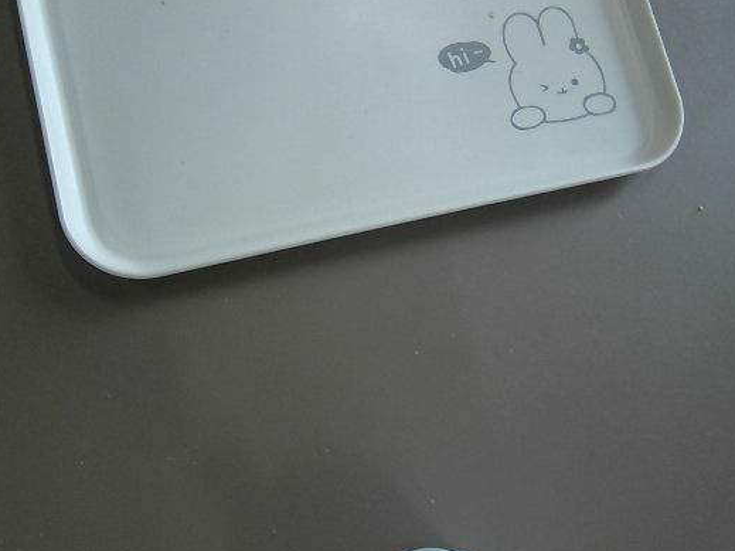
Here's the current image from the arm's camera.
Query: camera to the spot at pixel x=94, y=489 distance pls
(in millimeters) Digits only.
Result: 273
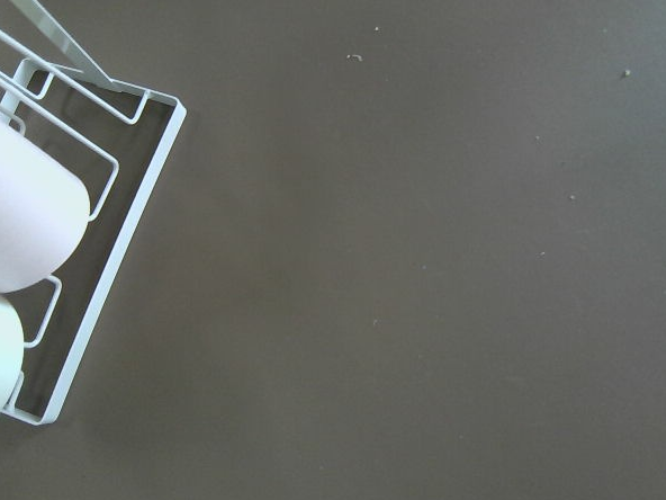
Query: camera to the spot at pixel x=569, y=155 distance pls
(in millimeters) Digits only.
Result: 406
